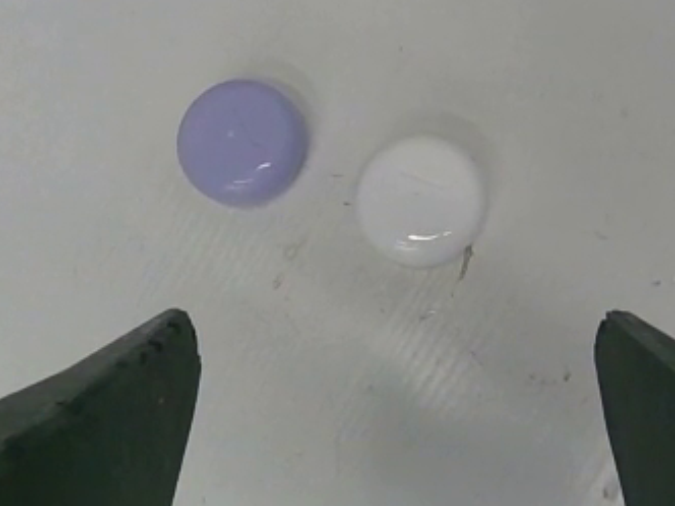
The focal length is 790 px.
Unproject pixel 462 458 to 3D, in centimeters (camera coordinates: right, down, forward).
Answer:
(4.6, 7.5, 28.8)

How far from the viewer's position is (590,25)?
30.4 cm

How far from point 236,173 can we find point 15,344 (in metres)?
0.12

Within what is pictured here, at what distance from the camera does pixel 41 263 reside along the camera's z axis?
1.091ft

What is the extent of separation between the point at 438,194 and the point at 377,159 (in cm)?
2.7

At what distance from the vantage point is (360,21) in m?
0.32

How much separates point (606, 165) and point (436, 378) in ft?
0.34

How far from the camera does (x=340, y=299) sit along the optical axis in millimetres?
306

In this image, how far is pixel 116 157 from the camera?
1.096 feet

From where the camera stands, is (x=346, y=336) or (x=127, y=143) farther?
(x=127, y=143)

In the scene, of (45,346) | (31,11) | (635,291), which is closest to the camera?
(635,291)

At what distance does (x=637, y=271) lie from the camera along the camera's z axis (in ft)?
0.94

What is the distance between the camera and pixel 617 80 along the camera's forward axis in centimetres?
29.9

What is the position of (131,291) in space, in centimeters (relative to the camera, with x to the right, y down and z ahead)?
(-8.1, 1.5, 32.3)

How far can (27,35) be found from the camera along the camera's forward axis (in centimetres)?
35.2

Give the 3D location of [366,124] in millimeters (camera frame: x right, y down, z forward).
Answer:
(12, -51, 315)

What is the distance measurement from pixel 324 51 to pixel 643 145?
0.435 feet

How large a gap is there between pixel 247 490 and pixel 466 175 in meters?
0.14

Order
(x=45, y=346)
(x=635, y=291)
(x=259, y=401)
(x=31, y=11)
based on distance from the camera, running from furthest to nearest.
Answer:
(x=31, y=11) → (x=45, y=346) → (x=259, y=401) → (x=635, y=291)

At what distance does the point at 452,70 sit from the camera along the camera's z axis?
0.31 meters

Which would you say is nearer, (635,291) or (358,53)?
(635,291)

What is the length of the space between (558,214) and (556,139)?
30mm
